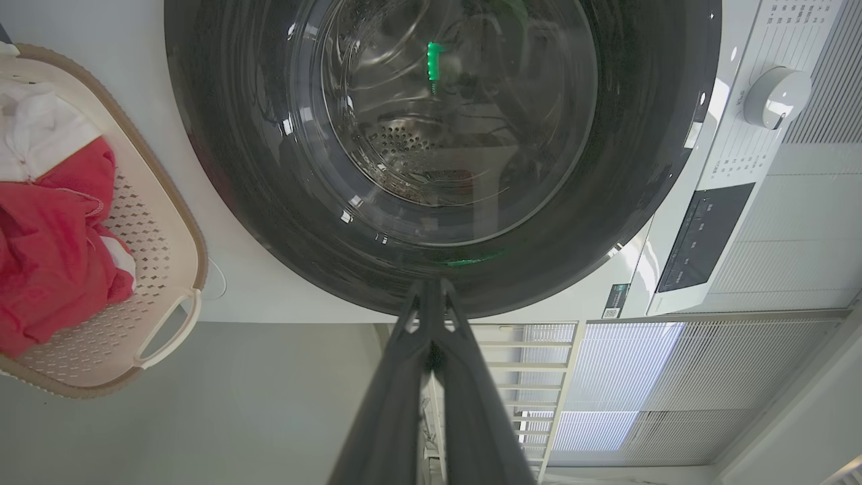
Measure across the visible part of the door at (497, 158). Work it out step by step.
Physical size ≈ 46.9 cm
Edges: (199, 158), (685, 158)
Size in pixels = 685 - 199 = 486 px
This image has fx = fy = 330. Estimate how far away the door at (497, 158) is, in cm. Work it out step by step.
Depth = focal length × physical size / size in pixels = 330 × 46.9 / 486 = 31.8 cm
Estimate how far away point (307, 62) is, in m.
0.33
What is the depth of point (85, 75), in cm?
29.6
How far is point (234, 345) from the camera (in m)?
0.67
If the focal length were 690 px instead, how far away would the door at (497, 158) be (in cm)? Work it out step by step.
Depth = focal length × physical size / size in pixels = 690 × 46.9 / 486 = 66.6 cm
